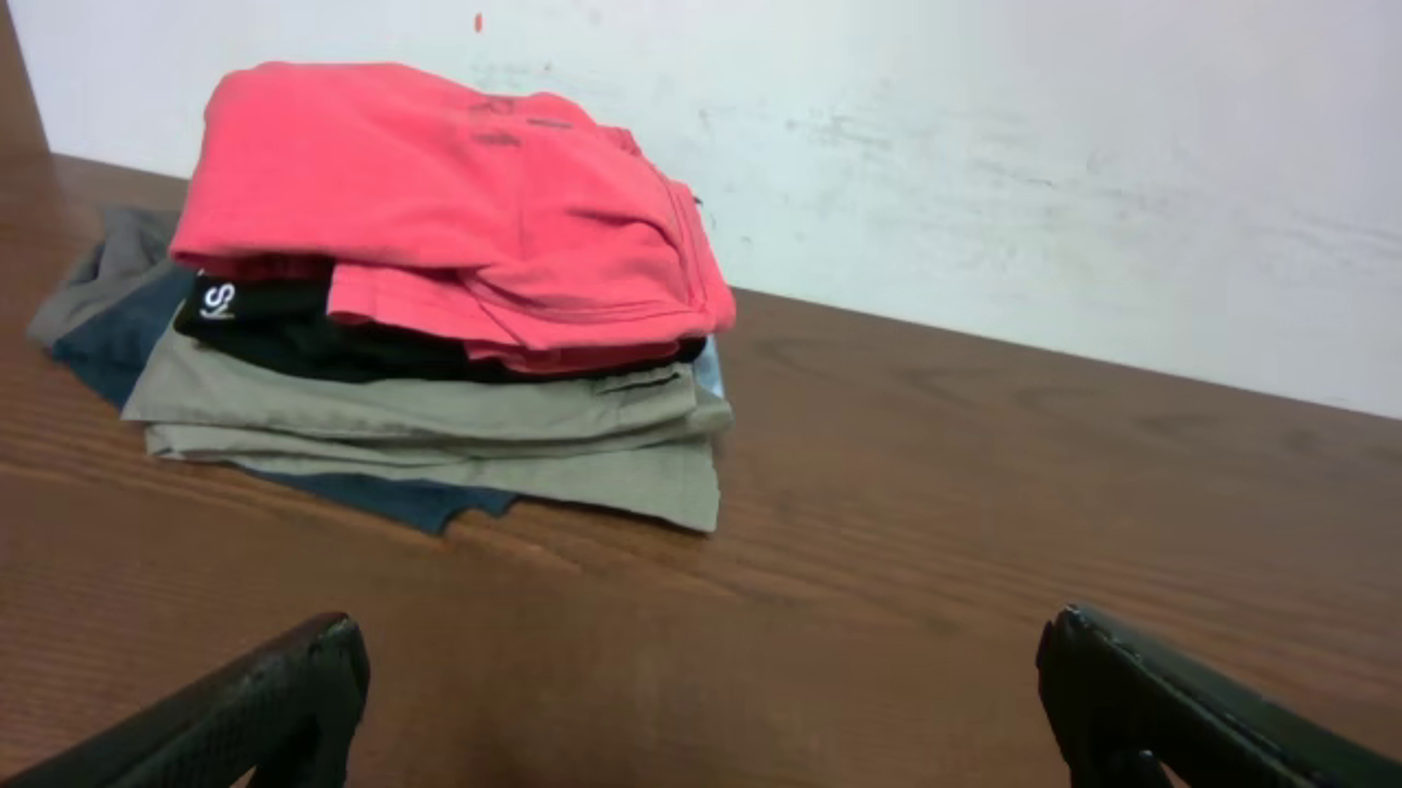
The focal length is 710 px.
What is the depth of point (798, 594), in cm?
33.0
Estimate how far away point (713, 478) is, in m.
0.359
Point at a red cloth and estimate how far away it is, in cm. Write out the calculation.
Location: (498, 222)
Edges: (203, 147), (721, 279)
Size in the image = sqrt((721 - 203)^2 + (279 - 147)^2) = 535 px
True size ≈ 22.7 cm
Depth = focal length * true size / size in the image = 710 * 22.7 / 535 = 30.1 cm
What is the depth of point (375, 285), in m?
0.286
